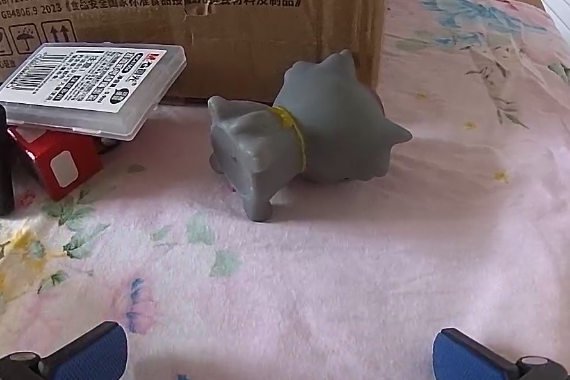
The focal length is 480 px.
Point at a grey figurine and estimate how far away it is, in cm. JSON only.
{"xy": [324, 131], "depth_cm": 17.7}
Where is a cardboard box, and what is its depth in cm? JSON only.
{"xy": [242, 18], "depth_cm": 20.0}
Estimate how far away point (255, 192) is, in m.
0.17
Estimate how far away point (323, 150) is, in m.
0.18
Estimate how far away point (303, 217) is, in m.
0.19
